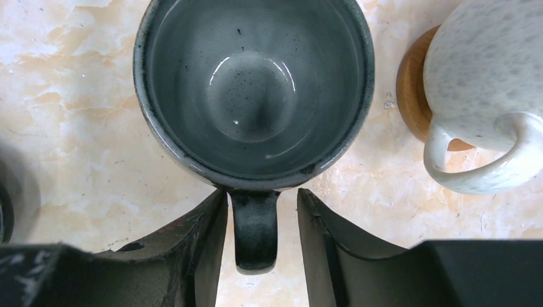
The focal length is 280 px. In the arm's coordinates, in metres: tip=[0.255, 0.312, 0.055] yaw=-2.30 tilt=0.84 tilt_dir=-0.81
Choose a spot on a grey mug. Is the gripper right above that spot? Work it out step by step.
Grey mug: at (487, 84)
Spot straight below the gripper: (264, 193)
Gap right in the image ≈ 0.102 m
Gap up in the image ≈ 0.055 m
Image right, in the arm's axes = (cos(yaw), sin(yaw)) = (cos(-2.30), sin(-2.30)) = (-0.666, -0.746)
Image up, in the arm's axes = (-sin(yaw), cos(yaw)) = (0.746, -0.666)
Move = gap right * image right + gap up * image up = 0.102 * (-0.666, -0.746) + 0.055 * (0.746, -0.666) = (-0.027, -0.113) m
Target = tip + move = (0.255, 0.312) + (-0.027, -0.113) = (0.228, 0.199) m
Distance to move = sqrt((-0.027)^2 + (-0.113)^2) = 0.116 m
Lined up (within 0.02 m)? 0.116 >= 0.02, so no
